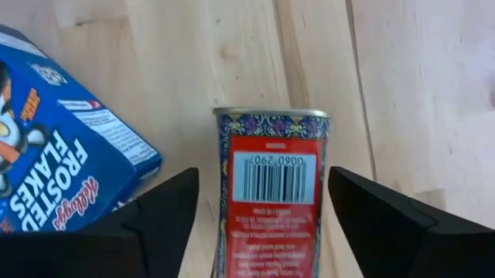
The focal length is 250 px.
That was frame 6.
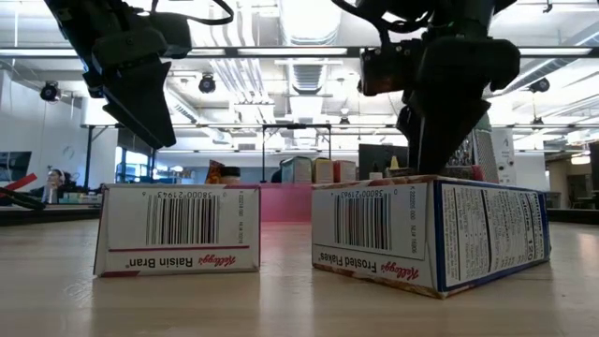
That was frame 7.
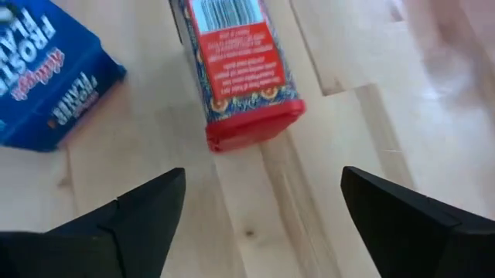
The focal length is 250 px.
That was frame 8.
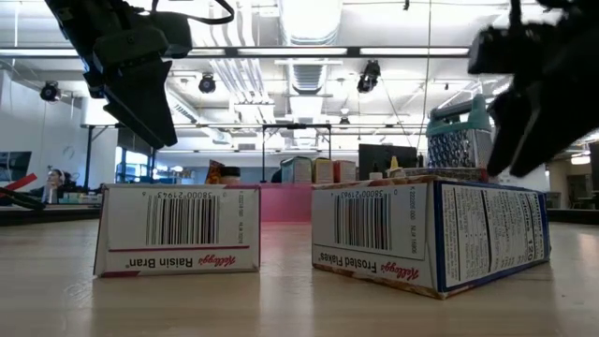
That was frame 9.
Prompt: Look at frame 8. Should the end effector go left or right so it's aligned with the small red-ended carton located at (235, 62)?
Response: left

